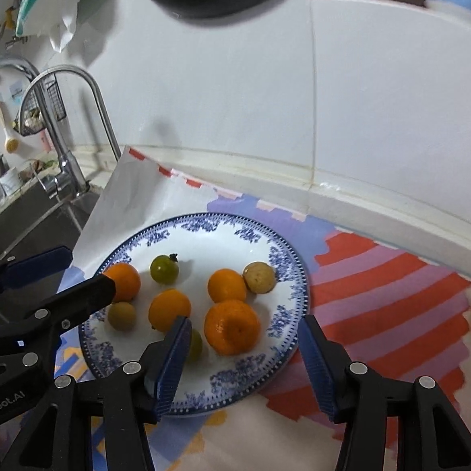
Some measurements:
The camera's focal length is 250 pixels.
the on-screen vertical direction for getting the blue-and-white patterned plate @ (x=208, y=242) to the oval orange fruit @ (x=233, y=326) is down
The position of the blue-and-white patterned plate @ (x=208, y=242), relative to the green tomato @ (x=164, y=269) in the camera's left/right, up/down and forward/back directions, is 1.4in to the right, 1.0in up and 1.6in forward.
the depth move for the blue-and-white patterned plate @ (x=208, y=242) to reach the oval orange fruit @ (x=233, y=326), relative to the camera, is closer
